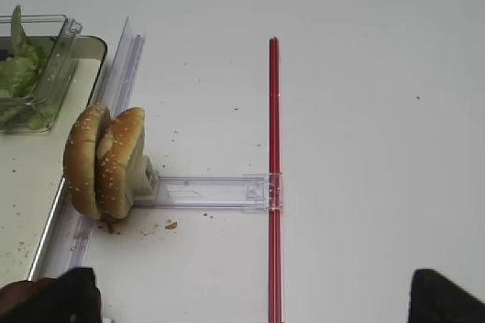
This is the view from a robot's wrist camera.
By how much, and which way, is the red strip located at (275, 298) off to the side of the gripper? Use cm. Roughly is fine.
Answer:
The TCP must translate sideways to align with the red strip located at (275, 298), by 2 centimeters right.
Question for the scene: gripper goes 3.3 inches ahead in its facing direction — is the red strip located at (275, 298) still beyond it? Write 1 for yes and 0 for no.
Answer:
1
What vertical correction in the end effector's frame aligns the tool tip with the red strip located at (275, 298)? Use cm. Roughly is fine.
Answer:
The TCP, moving up or down in gripper coordinates to center on the red strip located at (275, 298), needs to go 14 centimeters down.
